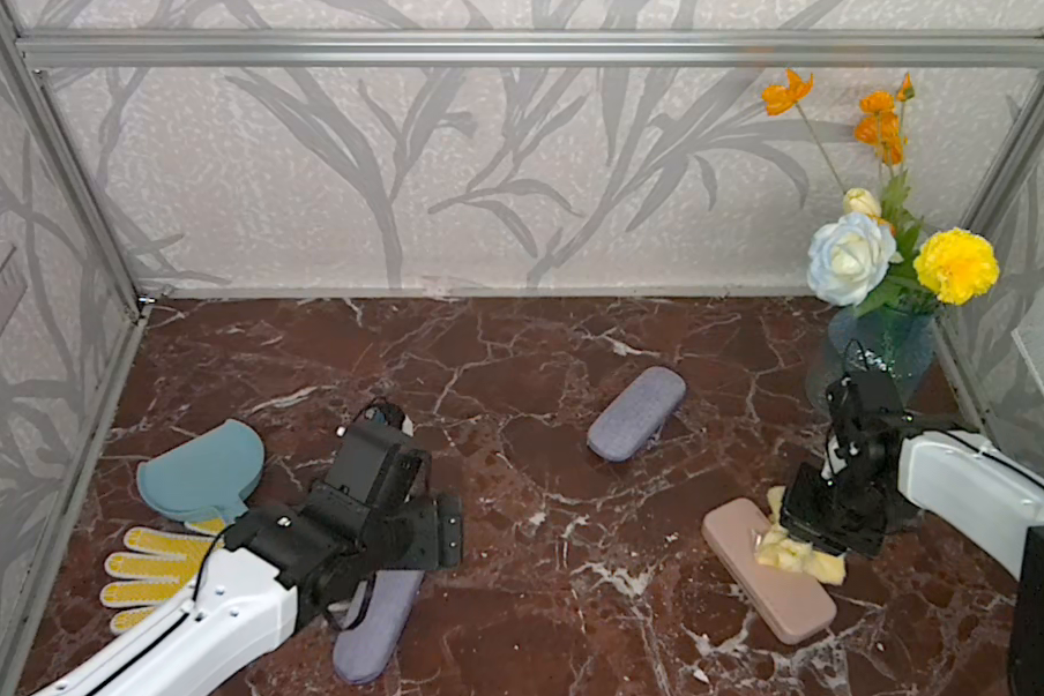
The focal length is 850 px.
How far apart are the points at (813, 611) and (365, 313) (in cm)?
70.1
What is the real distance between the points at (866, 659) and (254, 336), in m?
0.86
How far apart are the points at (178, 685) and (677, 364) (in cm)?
82.1
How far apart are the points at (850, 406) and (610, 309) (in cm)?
47.8
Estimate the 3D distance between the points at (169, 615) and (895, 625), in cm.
76.3
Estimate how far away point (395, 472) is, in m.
0.65
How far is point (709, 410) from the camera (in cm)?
111.2
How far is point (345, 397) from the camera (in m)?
1.12
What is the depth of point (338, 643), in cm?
87.6
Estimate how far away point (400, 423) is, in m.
0.78
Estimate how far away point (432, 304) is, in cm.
122.5
